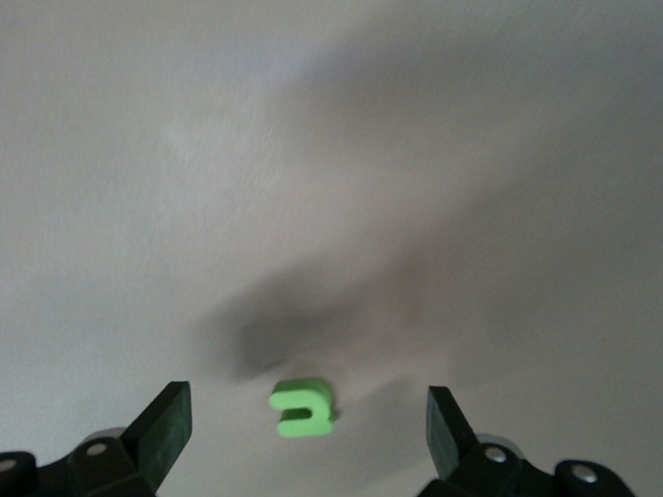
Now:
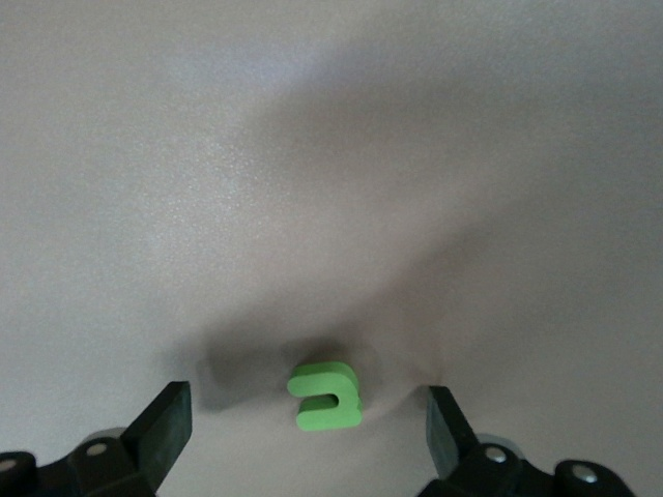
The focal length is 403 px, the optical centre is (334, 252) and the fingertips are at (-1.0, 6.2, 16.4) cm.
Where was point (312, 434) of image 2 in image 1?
[291, 438]
